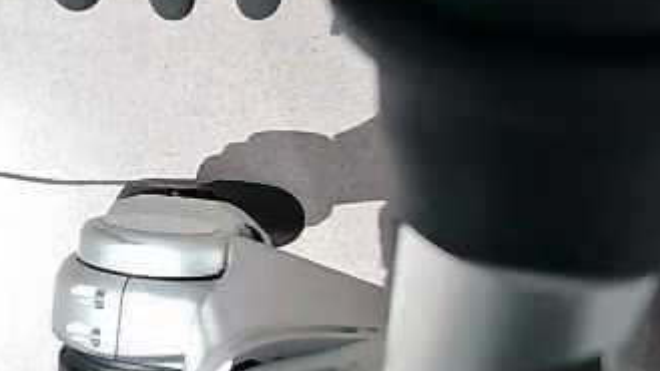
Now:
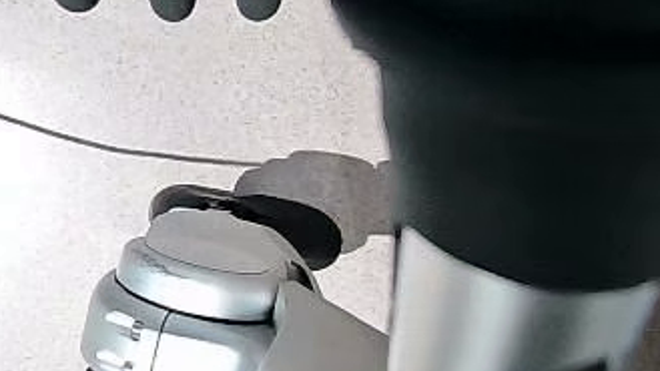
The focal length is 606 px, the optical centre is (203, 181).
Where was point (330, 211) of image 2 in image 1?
[290, 187]
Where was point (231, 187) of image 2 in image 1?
[195, 175]
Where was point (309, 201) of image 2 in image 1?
[271, 180]
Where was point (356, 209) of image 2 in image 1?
[314, 180]
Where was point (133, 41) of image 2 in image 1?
[74, 50]
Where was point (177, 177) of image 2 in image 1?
[137, 176]
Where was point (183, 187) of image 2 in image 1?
[144, 184]
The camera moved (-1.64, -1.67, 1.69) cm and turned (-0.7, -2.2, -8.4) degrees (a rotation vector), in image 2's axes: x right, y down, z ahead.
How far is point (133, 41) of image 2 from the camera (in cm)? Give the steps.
Match in image 1: (74, 50)
Lens distortion: small
Corrected for the turn = (74, 50) rotated by (0.7, 2.2, 8.4) degrees = (119, 27)
Shift in x = 119 - 133 = -14 px
Pixels from centre = 119 - 203 = -84 px
Depth = (focal length * move right - pixels from centre * move ahead) / shift = (606 * (-1.64) - (-84) * 1.69) / (-14) = (-993.84 - (-141.96)) / (-14) = -851.88 / (-14) = 60.8 cm
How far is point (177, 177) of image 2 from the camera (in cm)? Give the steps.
Match in image 1: (137, 176)
Lens distortion: small
Corrected for the turn = (137, 176) rotated by (0.7, 2.2, 8.4) degrees = (162, 161)
Shift in y = 161 - 177 = -16 px
Pixels from centre = 161 - 181 = -20 px
Depth = (focal length * move down - pixels from centre * move ahead) / shift = (606 * (-1.67) - (-20) * 1.69) / (-16) = (-1012.02 - (-33.8)) / (-16) = -978.22 / (-16) = 61.1 cm
